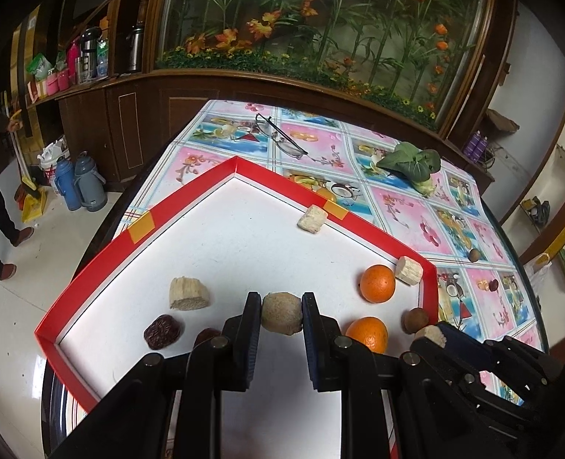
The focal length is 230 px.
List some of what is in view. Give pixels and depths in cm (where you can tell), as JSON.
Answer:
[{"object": "leafy green vegetable", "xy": [412, 164], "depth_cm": 34.8}, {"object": "dark date", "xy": [494, 284]}, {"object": "red-rimmed white tray", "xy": [195, 183], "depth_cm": 19.1}, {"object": "loose longan", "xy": [475, 254], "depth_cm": 26.3}, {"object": "brown longan", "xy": [416, 319], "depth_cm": 15.8}, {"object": "round beige puffed cake", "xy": [282, 315], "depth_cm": 10.5}]

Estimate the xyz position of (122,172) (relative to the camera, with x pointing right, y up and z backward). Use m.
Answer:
(-0.930, 0.348, -1.057)

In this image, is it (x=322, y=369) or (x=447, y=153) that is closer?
(x=322, y=369)

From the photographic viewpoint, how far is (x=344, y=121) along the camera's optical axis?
1.060m

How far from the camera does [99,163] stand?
0.949 metres

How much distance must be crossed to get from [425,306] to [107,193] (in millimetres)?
1570

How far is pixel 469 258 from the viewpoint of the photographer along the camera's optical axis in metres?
0.270

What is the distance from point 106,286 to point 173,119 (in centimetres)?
115.6

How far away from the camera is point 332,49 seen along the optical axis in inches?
33.38

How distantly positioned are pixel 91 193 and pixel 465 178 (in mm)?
1649

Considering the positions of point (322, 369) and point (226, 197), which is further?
point (226, 197)

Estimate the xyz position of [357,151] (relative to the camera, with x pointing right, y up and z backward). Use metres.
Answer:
(0.141, 0.147, -0.392)

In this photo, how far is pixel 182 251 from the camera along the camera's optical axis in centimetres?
16.6

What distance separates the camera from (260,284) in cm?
16.5

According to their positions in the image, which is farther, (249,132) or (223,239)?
(249,132)

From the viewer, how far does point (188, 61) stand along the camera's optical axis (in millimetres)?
812

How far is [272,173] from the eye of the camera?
228 mm

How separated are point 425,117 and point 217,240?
1411mm
